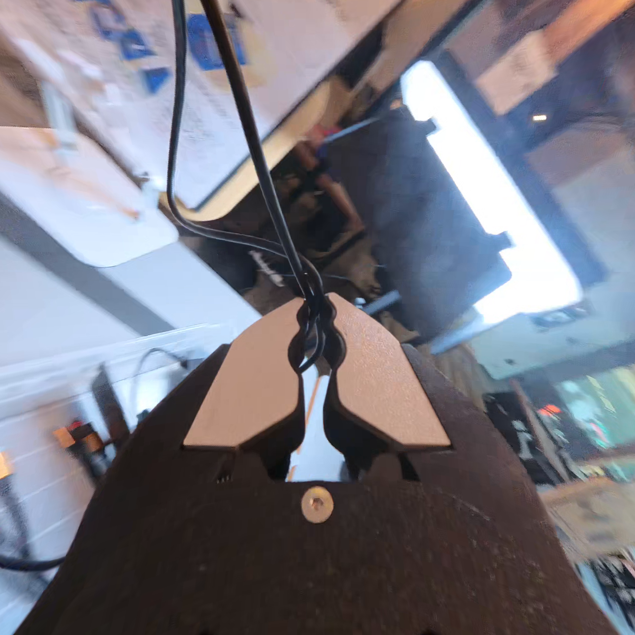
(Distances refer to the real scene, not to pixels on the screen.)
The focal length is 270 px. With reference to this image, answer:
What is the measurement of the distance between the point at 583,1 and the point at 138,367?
2796 mm

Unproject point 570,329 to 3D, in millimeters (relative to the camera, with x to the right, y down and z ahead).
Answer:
(4395, 215, 4625)

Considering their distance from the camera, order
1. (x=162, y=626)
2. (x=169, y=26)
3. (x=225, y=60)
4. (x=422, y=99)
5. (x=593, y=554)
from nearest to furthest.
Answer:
(x=162, y=626)
(x=225, y=60)
(x=422, y=99)
(x=169, y=26)
(x=593, y=554)

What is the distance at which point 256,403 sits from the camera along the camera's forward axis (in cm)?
7.4

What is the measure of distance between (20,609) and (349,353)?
351mm

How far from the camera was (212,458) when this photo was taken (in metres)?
0.061

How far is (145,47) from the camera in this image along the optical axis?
27.1cm

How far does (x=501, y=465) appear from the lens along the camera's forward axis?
59 mm

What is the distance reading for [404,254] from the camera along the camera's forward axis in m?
0.192

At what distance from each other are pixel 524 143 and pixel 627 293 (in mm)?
2895

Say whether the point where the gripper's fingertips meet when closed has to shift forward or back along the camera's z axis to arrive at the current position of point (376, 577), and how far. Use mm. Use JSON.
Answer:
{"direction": "back", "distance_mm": 103}

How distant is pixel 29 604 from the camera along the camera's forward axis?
215mm

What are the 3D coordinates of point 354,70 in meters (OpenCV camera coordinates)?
(0.156, -1.051, 1.134)

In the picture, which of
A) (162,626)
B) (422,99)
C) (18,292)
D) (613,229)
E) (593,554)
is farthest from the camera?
(613,229)

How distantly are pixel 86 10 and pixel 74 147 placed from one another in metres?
0.208

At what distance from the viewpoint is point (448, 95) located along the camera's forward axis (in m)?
0.186

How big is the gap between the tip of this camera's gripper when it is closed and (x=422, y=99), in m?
0.183

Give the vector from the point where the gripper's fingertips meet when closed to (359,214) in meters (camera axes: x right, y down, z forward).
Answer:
(0.033, -0.070, 0.060)

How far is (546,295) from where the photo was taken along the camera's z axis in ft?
0.565

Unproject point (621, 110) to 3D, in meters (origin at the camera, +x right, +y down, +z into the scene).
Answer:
(3.377, -2.300, 2.962)

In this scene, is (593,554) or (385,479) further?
(593,554)

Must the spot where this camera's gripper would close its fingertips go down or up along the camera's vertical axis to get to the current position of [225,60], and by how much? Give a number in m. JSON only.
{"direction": "up", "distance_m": 0.076}

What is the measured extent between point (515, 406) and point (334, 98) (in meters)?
3.173

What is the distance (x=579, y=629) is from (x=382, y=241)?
0.189 m

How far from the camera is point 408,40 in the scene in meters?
1.933

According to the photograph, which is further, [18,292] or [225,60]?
[18,292]

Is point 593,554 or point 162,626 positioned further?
point 593,554
